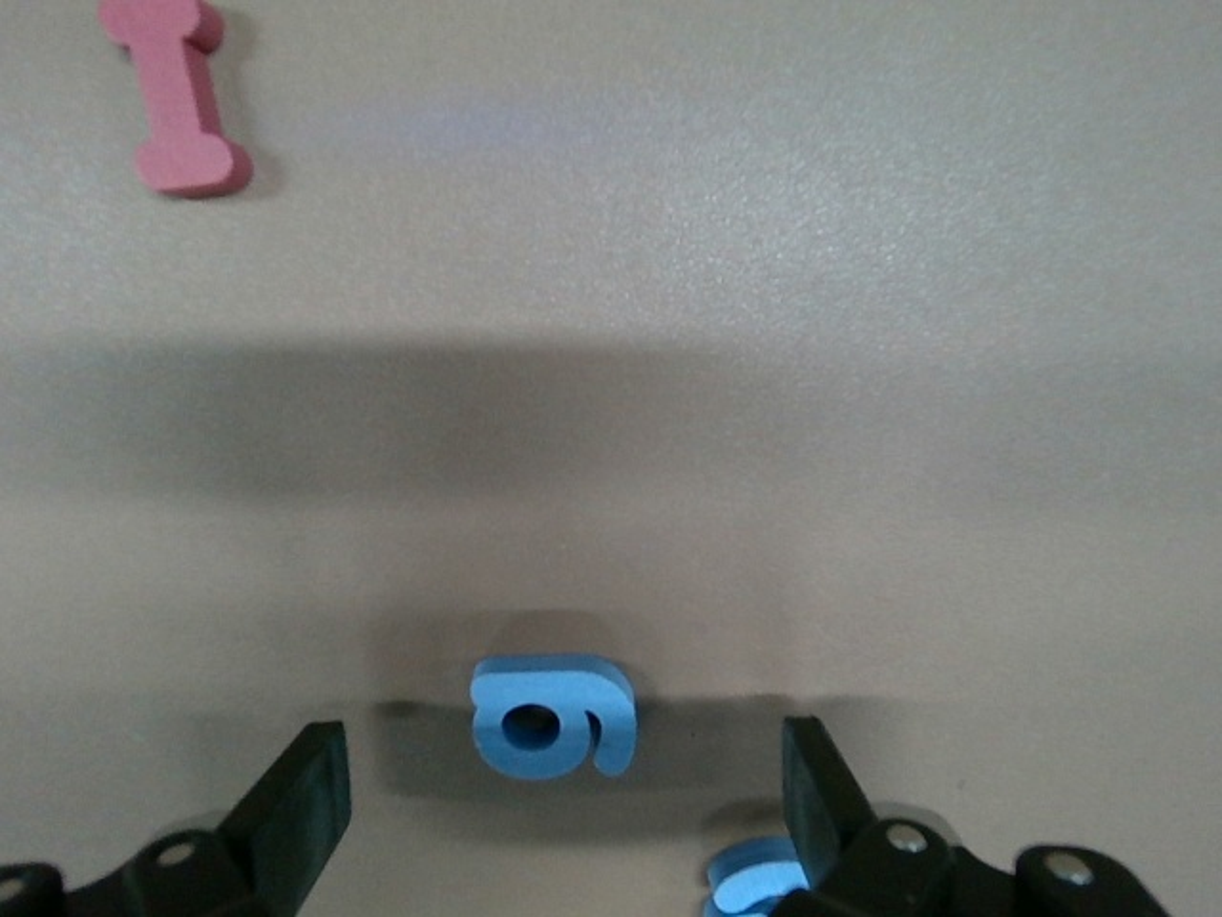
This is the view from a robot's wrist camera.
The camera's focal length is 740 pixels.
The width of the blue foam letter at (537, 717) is thirty-one millimetres.
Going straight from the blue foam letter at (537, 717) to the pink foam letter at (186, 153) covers one hundred twenty-three millimetres.
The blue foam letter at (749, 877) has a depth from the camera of one hundred fifty-one millimetres.
